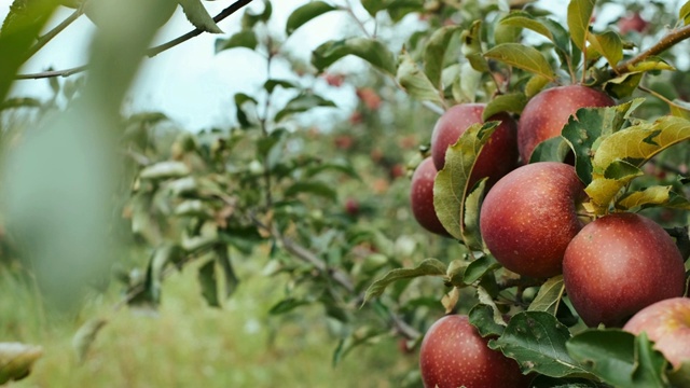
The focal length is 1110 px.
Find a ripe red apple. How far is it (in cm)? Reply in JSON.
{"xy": [621, 268], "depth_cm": 65.0}
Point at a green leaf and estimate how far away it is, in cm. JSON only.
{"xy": [458, 177], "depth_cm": 76.5}
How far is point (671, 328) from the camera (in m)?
0.580
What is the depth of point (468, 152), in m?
0.750
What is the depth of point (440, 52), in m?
0.929
